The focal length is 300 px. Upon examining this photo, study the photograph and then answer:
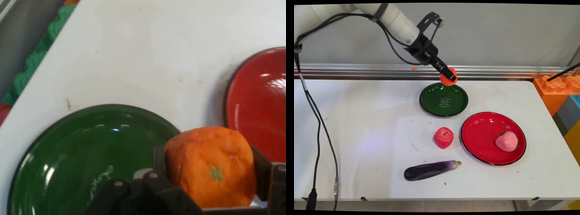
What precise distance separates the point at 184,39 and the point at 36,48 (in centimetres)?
35.5

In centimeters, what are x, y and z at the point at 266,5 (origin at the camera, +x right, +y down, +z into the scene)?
(21.8, -18.0, 52.7)

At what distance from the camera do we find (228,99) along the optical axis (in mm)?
401

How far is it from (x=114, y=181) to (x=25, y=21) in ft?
1.860

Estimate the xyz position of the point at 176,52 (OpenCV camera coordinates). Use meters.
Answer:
(0.051, -0.085, 0.462)

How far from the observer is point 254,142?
0.413 metres

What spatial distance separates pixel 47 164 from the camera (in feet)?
1.183

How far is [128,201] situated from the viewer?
0.418 feet

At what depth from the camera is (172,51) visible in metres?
0.462

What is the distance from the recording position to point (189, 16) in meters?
0.494

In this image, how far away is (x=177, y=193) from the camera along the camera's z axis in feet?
0.366

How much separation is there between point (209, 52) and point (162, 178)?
0.372 metres

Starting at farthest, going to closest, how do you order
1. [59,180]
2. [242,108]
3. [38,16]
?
[38,16]
[242,108]
[59,180]

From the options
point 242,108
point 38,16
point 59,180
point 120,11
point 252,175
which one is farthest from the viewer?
point 38,16

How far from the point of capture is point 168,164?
0.544 feet

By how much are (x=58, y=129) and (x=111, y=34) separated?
17.9 cm

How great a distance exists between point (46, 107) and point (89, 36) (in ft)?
0.424

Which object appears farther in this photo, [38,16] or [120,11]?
[38,16]

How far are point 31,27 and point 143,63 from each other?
0.321 m

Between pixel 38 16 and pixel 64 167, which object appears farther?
pixel 38 16

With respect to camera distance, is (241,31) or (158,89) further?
(241,31)

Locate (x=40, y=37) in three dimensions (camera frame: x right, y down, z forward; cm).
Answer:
(-23.1, -15.8, 68.5)

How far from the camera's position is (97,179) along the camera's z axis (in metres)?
0.368
